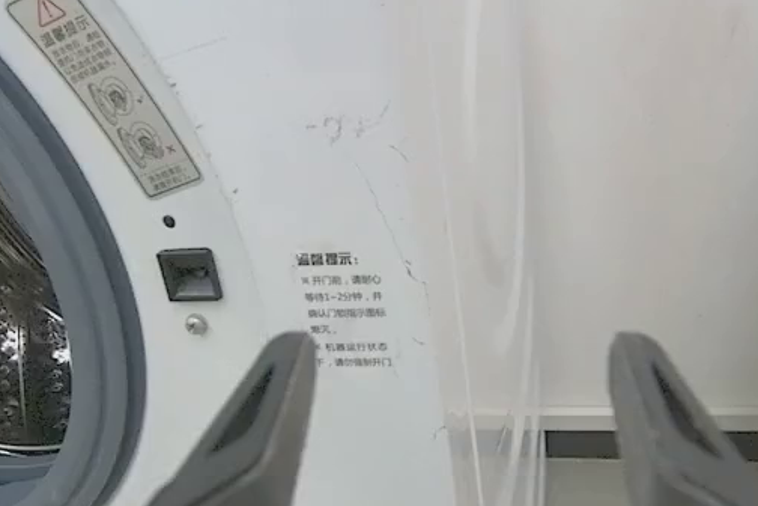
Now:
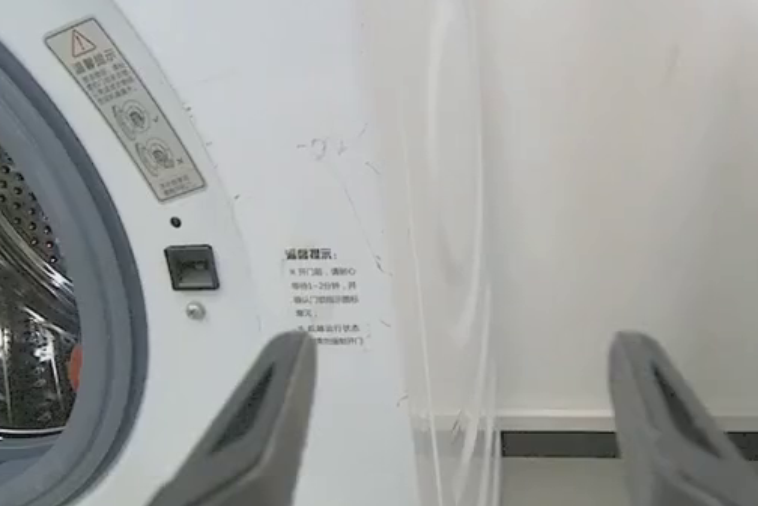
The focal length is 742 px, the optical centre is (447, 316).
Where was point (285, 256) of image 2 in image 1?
[295, 262]
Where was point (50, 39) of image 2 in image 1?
[12, 6]
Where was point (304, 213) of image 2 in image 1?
[316, 208]
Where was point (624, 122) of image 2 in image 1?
[680, 97]
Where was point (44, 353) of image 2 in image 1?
[62, 354]
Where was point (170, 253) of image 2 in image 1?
[164, 258]
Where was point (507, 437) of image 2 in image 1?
[551, 437]
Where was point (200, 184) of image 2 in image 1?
[195, 176]
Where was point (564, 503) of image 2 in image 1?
out of view
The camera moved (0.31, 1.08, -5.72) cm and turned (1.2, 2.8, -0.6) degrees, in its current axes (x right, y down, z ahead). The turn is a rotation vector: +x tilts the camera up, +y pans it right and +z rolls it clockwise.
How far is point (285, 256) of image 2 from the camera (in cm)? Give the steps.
In image 1: (295, 262)
Lens distortion: small
With the camera's turn undone = (295, 262) rotated by (-1.2, -2.8, 0.6) degrees = (258, 275)
Disparity in x = 258 - 285 = -27 px
Pixels from centre = 258 - 447 = -189 px
Depth = (focal length * move right - pixels from centre * move ahead) / disparity = (742 * 0.31 - (-189) * (-5.72)) / (-27) = (230.02 - 1081.08) / (-27) = -851.06 / (-27) = 31.5 cm
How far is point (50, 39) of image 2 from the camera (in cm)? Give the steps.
In image 1: (12, 6)
Lens distortion: small
With the camera's turn undone = (12, 6) rotated by (-1.2, -2.8, 0.6) degrees = (-31, 10)
Disparity in x = -31 - 50 = -81 px
Pixels from centre = -31 - 447 = -478 px
Depth = (focal length * move right - pixels from centre * move ahead) / disparity = (742 * 0.31 - (-478) * (-5.72)) / (-81) = (230.02 - 2734.16) / (-81) = -2504.14 / (-81) = 30.9 cm
